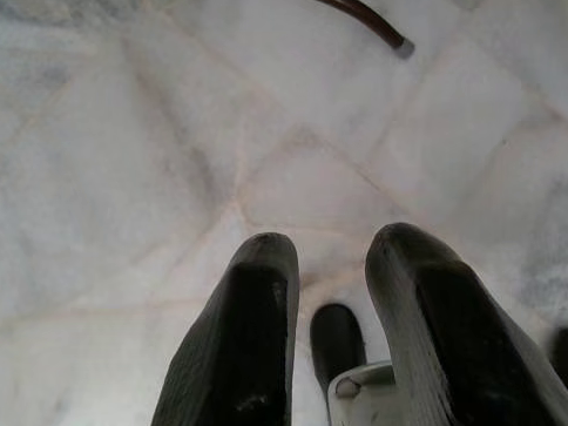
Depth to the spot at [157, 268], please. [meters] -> 0.678
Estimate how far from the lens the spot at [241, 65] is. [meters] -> 0.709
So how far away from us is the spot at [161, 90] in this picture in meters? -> 0.710
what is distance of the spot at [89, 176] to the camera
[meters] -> 0.699
